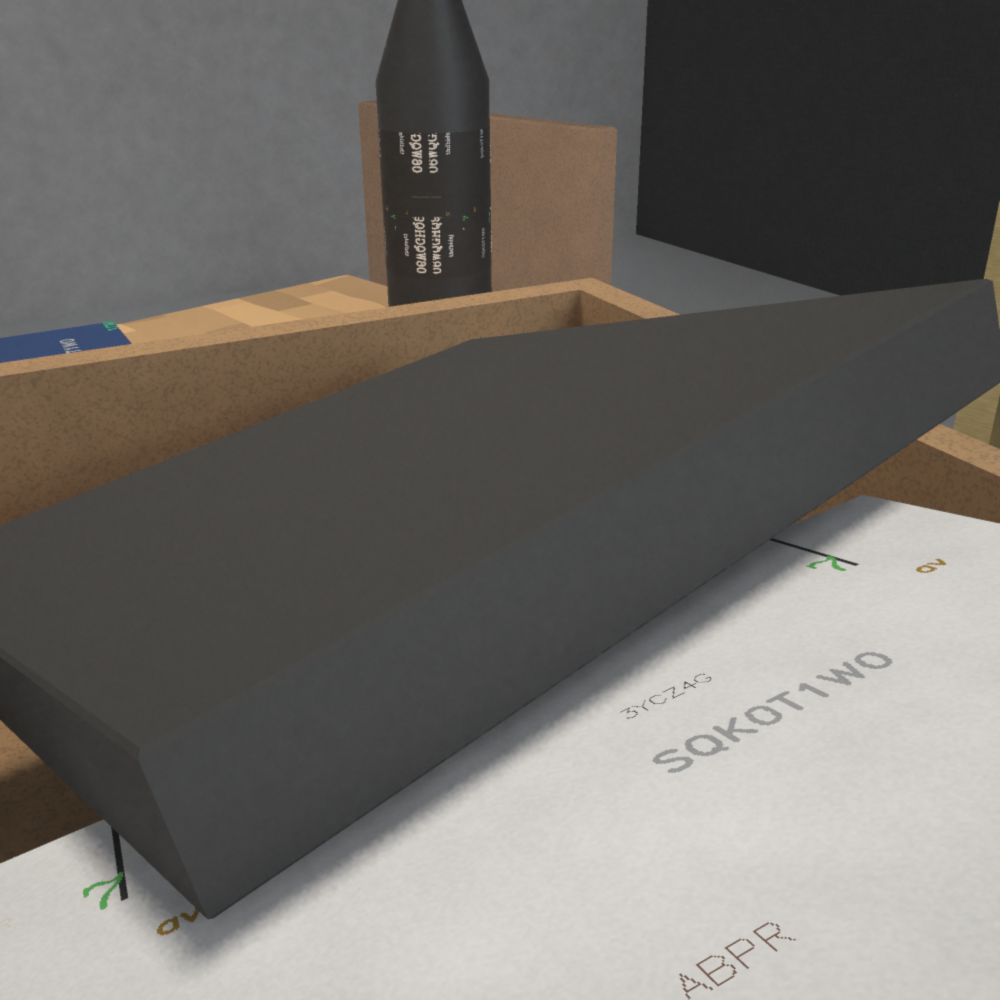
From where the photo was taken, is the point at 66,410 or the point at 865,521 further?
the point at 66,410

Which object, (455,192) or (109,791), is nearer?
(109,791)

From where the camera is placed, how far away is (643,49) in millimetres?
4325

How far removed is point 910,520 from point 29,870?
0.463 ft

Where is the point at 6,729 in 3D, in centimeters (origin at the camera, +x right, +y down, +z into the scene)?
(-13.4, 6.2, 27.9)

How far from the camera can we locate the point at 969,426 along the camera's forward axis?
1605mm

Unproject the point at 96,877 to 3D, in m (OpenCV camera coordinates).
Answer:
(-0.050, 0.047, 0.128)

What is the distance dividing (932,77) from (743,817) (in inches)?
142.93

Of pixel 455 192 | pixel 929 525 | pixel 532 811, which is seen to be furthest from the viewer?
pixel 455 192

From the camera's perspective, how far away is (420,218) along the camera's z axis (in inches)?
21.54

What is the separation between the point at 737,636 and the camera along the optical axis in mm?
146

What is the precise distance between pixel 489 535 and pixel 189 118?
3.784 meters

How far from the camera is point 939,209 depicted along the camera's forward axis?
3.294 m

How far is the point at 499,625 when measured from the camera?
135 millimetres

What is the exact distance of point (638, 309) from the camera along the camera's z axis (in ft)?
1.247

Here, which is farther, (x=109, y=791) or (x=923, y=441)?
(x=923, y=441)

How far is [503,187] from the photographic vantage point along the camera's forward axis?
1.688 meters

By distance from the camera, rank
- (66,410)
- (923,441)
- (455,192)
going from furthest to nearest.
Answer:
(455,192) → (66,410) → (923,441)

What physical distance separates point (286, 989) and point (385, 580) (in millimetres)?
52

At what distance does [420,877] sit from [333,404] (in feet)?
0.658

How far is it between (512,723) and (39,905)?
62 millimetres

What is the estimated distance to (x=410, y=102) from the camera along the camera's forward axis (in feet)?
1.713

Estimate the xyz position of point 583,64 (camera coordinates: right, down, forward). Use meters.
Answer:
(0.341, -1.780, 4.210)
